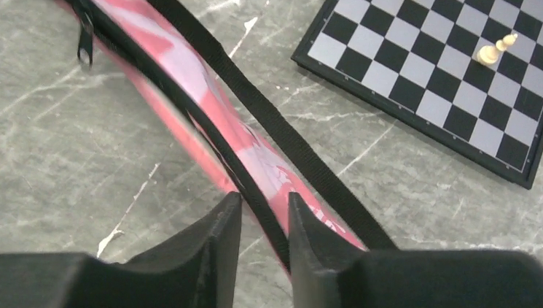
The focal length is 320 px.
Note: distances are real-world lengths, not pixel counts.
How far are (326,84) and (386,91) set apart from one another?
7.2 cm

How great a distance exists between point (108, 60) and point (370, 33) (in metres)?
0.315

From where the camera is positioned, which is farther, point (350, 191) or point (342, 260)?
point (350, 191)

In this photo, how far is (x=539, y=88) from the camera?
392 mm

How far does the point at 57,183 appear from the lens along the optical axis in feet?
1.091

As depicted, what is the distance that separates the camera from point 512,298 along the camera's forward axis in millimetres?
30

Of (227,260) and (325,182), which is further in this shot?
(325,182)

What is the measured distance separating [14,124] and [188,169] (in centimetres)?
19.4

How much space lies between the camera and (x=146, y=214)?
33.3 centimetres

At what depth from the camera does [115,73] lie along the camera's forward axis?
36.7 cm

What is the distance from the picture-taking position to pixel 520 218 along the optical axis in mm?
370

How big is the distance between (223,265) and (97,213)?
11.34 inches

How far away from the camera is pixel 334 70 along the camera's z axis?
37.1cm

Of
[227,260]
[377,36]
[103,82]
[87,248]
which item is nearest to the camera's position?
[227,260]

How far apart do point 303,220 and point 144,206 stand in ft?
0.902

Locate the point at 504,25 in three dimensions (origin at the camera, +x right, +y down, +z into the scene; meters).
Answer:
(0.305, -0.169, 0.409)

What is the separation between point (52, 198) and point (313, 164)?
0.916 feet

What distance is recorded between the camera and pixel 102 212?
330 mm

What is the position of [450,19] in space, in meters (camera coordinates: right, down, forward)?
(0.231, -0.173, 0.403)

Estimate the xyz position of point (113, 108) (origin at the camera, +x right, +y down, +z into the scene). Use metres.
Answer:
(-0.178, -0.051, 0.357)

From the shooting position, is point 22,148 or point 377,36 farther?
point 377,36

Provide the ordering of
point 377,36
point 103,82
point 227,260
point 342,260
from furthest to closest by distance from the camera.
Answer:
point 377,36 → point 103,82 → point 227,260 → point 342,260

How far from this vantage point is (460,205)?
36.7 centimetres
